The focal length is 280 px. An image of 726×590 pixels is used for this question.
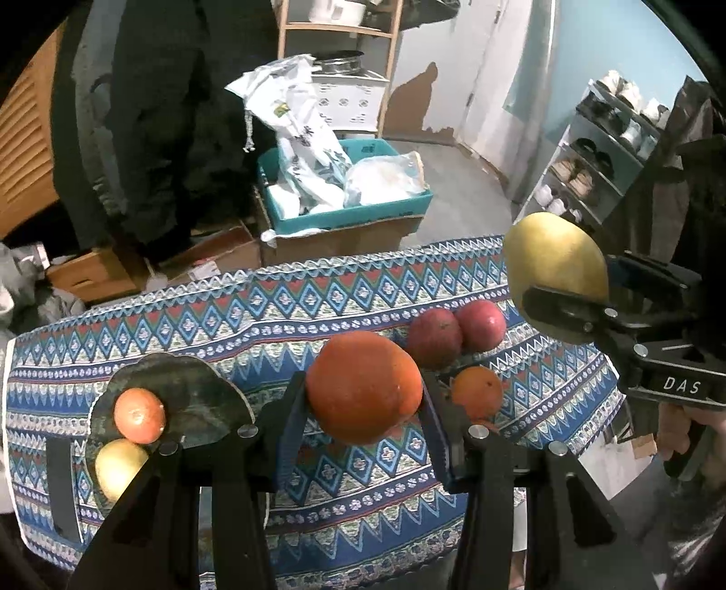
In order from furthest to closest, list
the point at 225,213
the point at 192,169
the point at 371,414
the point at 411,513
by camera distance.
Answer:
1. the point at 225,213
2. the point at 192,169
3. the point at 411,513
4. the point at 371,414

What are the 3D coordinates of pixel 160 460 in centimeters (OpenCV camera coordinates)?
(-5.8, 4.5, 5.6)

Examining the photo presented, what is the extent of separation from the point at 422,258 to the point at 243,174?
41.3 centimetres

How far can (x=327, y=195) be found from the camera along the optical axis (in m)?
0.53

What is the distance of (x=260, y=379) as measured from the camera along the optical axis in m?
0.27

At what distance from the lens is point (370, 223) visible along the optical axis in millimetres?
549

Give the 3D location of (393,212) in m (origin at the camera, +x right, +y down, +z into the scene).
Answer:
(0.068, -0.195, 0.559)

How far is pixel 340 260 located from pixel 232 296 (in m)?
0.16

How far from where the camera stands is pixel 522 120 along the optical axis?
1169mm

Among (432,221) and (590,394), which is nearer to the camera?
(590,394)

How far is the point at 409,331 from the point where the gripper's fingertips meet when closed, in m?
0.22

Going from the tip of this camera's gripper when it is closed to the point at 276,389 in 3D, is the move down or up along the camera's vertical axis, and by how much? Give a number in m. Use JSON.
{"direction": "down", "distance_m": 0.052}

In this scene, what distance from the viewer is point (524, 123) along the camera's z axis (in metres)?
1.17

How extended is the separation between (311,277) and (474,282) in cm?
26.4

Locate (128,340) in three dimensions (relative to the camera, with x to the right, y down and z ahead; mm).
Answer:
(-315, 47, 277)

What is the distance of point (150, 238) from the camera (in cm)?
42.8

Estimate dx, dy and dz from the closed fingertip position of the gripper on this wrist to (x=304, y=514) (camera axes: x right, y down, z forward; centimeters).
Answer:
(-5.3, 16.1, 7.2)

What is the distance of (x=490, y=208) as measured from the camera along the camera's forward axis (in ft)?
4.18

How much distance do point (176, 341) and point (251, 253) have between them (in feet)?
1.40

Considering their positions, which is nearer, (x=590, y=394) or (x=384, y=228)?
(x=590, y=394)

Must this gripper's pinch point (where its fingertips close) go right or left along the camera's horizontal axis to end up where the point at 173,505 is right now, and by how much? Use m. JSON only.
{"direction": "left", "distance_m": 0.045}

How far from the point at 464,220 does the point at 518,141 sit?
78.3 centimetres

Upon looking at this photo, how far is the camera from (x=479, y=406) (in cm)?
27.7

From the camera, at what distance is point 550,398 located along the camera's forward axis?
337 millimetres

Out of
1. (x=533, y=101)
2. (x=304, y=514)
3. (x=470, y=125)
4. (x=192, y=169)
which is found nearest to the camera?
(x=304, y=514)

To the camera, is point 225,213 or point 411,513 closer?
point 411,513

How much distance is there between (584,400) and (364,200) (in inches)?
22.29
